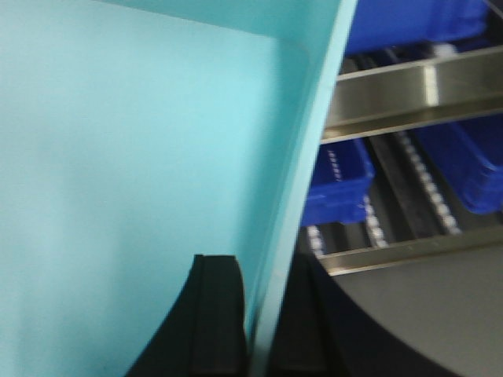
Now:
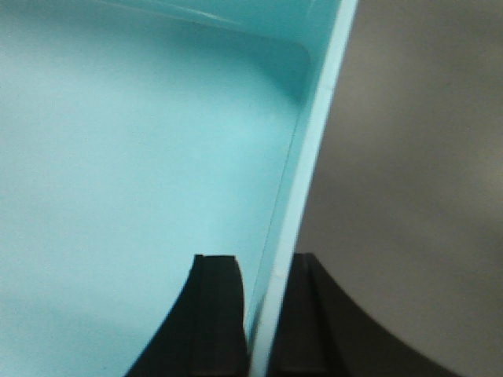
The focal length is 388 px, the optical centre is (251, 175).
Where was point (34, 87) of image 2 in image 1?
[41, 102]
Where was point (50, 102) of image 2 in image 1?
[58, 118]
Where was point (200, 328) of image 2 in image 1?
on the gripper
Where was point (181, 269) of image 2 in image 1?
hidden
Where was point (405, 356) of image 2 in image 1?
on the gripper
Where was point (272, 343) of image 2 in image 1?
on the gripper
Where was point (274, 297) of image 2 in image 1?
on the gripper
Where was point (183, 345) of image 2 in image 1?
on the gripper
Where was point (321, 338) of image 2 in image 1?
on the gripper
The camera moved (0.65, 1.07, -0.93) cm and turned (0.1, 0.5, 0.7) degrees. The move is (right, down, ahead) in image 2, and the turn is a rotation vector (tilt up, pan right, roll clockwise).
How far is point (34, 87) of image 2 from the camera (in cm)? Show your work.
Match in image 1: (41, 102)
Lens distortion: small
Without the rotation = (41, 102) rotated by (-0.1, -0.5, -0.7) degrees = (36, 105)
Parallax in y = 105 - 87 = 18 px
Pixels from centre = 105 - 175 = -70 px
Depth = (focal length · move down - pixels from centre · move ahead) / parallax = (388 · 1.07 - (-70) · (-0.93)) / 18 = (415.16 - 65.1) / 18 = 350.06 / 18 = 19.4 cm
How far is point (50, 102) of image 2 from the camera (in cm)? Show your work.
Match in image 1: (58, 118)
Lens distortion: small
Without the rotation = (58, 118) rotated by (-0.1, -0.5, -0.7) degrees = (53, 121)
Parallax in y = 121 - 102 = 19 px
Pixels from centre = 121 - 175 = -54 px
Depth = (focal length · move down - pixels from centre · move ahead) / parallax = (388 · 1.07 - (-54) · (-0.93)) / 19 = (415.16 - 50.22) / 19 = 364.94 / 19 = 19.2 cm
